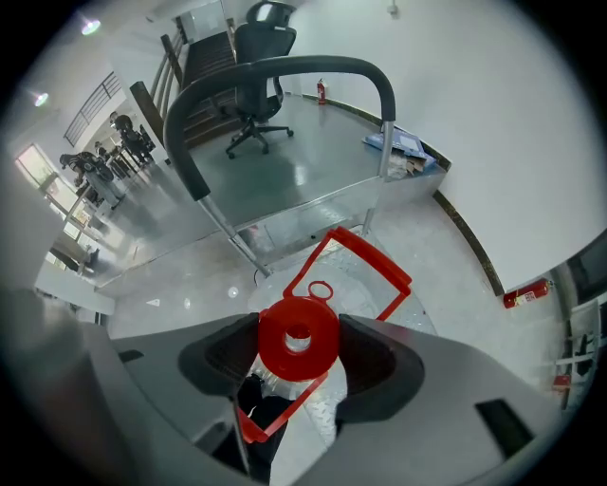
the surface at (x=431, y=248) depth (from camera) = 81.1 centimeters
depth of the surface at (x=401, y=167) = 74.6 centimeters
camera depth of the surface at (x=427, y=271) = 74.2 centimeters
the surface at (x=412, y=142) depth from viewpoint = 81.9 centimeters
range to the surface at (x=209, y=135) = 154.6 centimeters
